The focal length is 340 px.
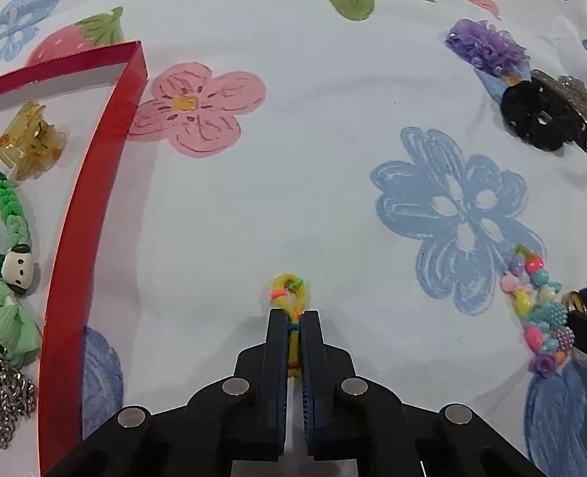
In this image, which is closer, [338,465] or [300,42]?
[338,465]

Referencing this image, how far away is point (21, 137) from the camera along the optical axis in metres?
0.131

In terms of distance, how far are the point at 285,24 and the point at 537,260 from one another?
9.15 inches

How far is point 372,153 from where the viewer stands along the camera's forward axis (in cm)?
17.0

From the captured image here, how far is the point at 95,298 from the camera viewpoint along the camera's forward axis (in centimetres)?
11.7

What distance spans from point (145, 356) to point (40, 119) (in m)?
0.138

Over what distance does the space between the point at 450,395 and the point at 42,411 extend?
14.4cm

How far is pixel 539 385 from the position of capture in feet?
0.371

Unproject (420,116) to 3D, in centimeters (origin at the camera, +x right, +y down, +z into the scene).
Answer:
(7.9, -7.6, 19.1)

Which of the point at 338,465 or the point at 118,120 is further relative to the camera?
the point at 118,120

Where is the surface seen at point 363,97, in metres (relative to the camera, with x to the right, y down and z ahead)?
(0.043, -0.085, 0.190)

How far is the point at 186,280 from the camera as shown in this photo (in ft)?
0.414

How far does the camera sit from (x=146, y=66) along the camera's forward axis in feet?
0.581

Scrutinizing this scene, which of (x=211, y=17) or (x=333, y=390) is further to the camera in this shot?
(x=211, y=17)

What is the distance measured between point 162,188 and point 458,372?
0.496ft

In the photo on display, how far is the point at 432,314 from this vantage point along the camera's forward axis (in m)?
0.131

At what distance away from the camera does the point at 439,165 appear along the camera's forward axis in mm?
175

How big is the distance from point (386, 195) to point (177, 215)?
9.7cm

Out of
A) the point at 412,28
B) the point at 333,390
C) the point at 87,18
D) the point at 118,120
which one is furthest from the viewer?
the point at 412,28

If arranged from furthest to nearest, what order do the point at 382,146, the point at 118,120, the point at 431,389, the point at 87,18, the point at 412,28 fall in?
1. the point at 412,28
2. the point at 87,18
3. the point at 382,146
4. the point at 118,120
5. the point at 431,389

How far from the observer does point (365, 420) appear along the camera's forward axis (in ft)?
0.219

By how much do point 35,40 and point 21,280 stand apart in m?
0.246

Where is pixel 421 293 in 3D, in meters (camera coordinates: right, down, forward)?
(0.054, 0.024, 0.136)
